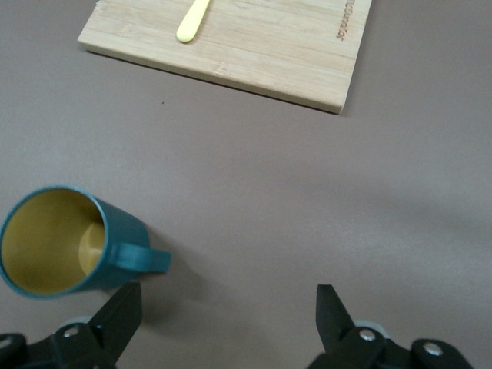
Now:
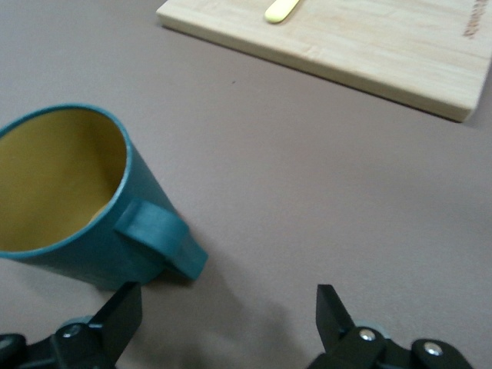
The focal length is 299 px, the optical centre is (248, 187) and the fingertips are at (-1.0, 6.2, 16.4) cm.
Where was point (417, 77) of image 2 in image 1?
[303, 82]
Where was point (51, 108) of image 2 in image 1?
[35, 193]
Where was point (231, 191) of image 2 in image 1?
[179, 199]
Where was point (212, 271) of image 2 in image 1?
[177, 260]
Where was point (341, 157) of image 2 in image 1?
[255, 157]
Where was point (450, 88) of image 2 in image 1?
[327, 90]
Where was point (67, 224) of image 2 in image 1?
[64, 252]
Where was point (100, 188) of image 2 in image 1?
[80, 220]
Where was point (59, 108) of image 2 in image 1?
[40, 192]
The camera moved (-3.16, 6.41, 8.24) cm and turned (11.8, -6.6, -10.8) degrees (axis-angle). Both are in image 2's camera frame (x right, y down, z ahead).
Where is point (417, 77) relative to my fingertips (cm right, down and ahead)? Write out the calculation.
Same point in image 1: (303, 82)
Lens distortion: small
With the camera's turn undone = (303, 82) rotated by (-11.8, 6.6, 10.8) degrees = (349, 160)
Parallax in y = 160 - 77 = 83 px
Pixels from centre = 160 - 187 = -27 px
Depth = (focal length * move down - pixels from centre * move ahead) / parallax = (299 * 6.41 - (-27) * 8.24) / 83 = (1916.59 - (-222.48)) / 83 = 2139.07 / 83 = 25.8 cm
Right of the camera ≈ 14.8 cm
Down from the camera ≈ -9.7 cm
Offset = (right, down, depth) - fingertips = (14.8, -9.7, 25.8) - (-1.0, 6.2, 16.4) = (15.8, -15.9, 9.4) cm
Between the fingers? no
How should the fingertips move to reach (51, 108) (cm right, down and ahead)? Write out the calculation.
Same point in image 1: (35, 193)
Lens distortion: small
With the camera's turn undone = (35, 193) rotated by (-11.8, 6.6, 10.8) degrees = (78, 218)
Parallax in y = 218 - 108 = 110 px
Pixels from centre = 218 - 187 = 31 px
Depth = (focal length * move down - pixels from centre * move ahead) / parallax = (299 * 6.41 - 31 * 8.24) / 110 = (1916.59 - 255.44) / 110 = 1661.15 / 110 = 15.1 cm
Right of the camera = (x - centre x) * depth / focal length = (51 - 248) * 15.1 / 299 = -9.9 cm
Down from the camera = (y - centre y) * depth / focal length = (108 - 187) * 15.1 / 299 = -4.0 cm
Offset = (right, down, depth) - fingertips = (-9.9, -4.0, 15.1) - (-1.0, 6.2, 16.4) = (-8.9, -10.2, -1.3) cm
Between the fingers? no
